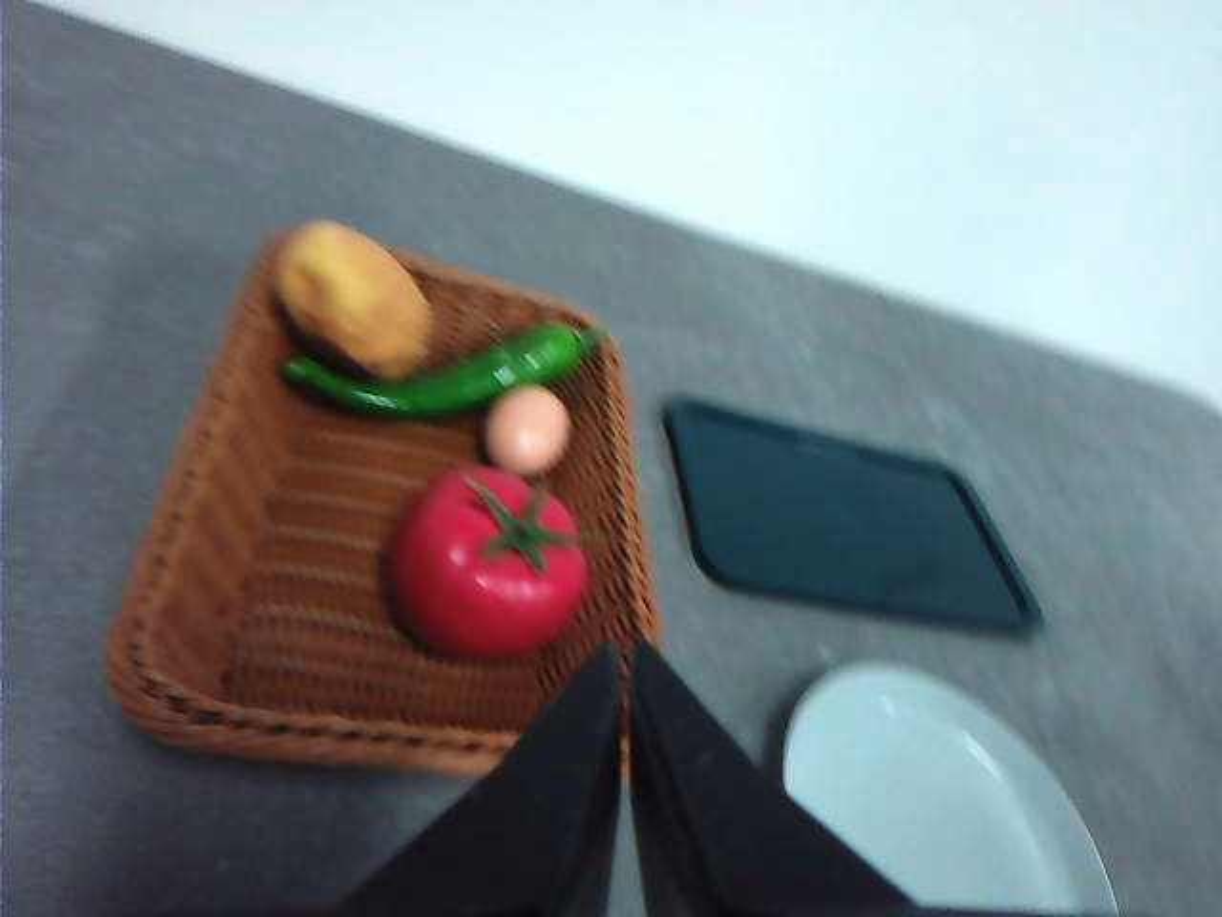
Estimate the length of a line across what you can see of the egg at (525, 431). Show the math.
Real span: about 4.4 cm
Opposite edges: (484, 431), (569, 431)
Span in the image = 569 - 484 = 85 px
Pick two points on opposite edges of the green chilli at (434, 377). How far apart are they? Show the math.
Real span: about 14.3 cm
Opposite edges: (322, 393), (585, 356)
Span in the image = sqrt((585 - 322)^2 + (393 - 356)^2) = 266 px
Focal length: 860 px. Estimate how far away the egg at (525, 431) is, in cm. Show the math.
Distance = focal length * real span / span in the image = 860 * 4.4 / 85 = 44.5 cm
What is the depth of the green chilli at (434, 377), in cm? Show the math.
Distance = focal length * real span / span in the image = 860 * 14.3 / 266 = 46.2 cm
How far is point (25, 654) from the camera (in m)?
0.316
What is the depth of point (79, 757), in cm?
30.1
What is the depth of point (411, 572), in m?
0.348
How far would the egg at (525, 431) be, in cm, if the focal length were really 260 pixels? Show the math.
Distance = focal length * real span / span in the image = 260 * 4.4 / 85 = 13.5 cm
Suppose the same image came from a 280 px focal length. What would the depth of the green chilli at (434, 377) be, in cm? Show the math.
Distance = focal length * real span / span in the image = 280 * 14.3 / 266 = 15.1 cm
